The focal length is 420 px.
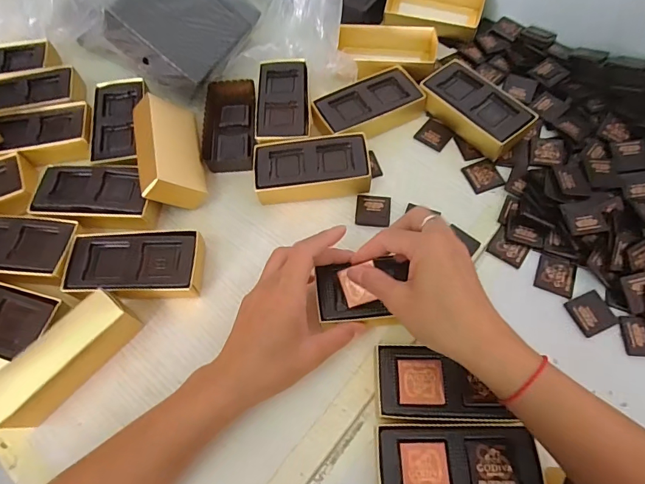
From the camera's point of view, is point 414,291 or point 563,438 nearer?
point 563,438

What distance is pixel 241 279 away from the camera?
1.322 ft

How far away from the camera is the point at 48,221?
400 millimetres

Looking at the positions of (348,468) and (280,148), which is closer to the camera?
(348,468)

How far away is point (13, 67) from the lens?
1.630 ft

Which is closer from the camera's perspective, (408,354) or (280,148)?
(408,354)

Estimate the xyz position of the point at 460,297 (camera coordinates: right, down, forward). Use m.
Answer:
(0.091, 0.037, 0.277)

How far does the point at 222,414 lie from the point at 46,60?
1.628 feet

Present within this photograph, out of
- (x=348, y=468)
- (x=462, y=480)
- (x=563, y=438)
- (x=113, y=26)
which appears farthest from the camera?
(x=113, y=26)

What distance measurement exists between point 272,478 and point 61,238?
0.28m

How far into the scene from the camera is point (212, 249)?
413mm

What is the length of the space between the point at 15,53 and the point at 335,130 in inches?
16.11

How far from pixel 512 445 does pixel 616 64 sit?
418 millimetres

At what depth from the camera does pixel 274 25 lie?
1.763 feet

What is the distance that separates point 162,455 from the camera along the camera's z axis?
0.28 meters

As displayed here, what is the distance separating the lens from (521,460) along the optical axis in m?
0.30

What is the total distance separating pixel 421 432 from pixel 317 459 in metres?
0.08

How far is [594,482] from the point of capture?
9.41 inches

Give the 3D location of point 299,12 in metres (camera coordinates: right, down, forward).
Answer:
(-0.029, -0.280, 0.510)

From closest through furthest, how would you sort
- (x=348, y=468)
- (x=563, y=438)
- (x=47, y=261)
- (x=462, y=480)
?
(x=563, y=438)
(x=462, y=480)
(x=348, y=468)
(x=47, y=261)

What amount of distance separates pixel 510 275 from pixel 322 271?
6.99 inches

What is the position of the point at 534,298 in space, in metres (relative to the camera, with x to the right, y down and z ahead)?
(0.193, 0.052, 0.381)

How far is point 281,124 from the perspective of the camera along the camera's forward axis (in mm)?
448
